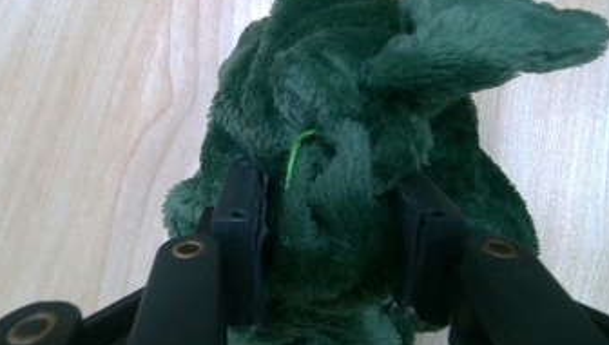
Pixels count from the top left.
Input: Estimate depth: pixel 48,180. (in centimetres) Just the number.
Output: 17.2
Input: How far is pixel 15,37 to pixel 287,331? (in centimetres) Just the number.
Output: 19.2
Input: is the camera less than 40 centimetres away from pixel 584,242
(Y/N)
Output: Y
